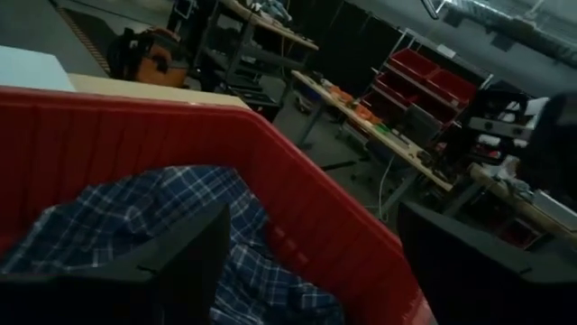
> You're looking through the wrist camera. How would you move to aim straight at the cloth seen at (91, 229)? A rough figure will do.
288 mm left and 166 mm down should do it.
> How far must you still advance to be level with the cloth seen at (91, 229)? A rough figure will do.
250 mm from the fingertips.
